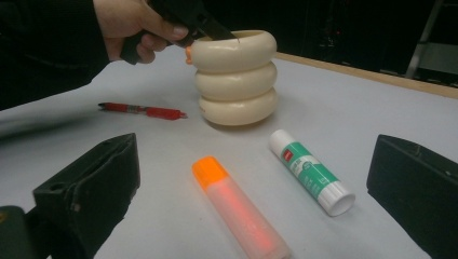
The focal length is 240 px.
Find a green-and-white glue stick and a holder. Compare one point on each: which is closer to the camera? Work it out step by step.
Green-and-white glue stick: at (310, 172), depth ≈ 20.0 cm
Holder: at (234, 78), depth ≈ 25.2 cm
Depths: 20.0 < 25.2
Answer: green-and-white glue stick
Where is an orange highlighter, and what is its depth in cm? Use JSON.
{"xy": [238, 207], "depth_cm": 18.2}
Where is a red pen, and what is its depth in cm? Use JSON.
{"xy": [143, 111], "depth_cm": 33.9}
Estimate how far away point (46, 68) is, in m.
0.25
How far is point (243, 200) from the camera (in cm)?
18.8
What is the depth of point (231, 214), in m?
0.18
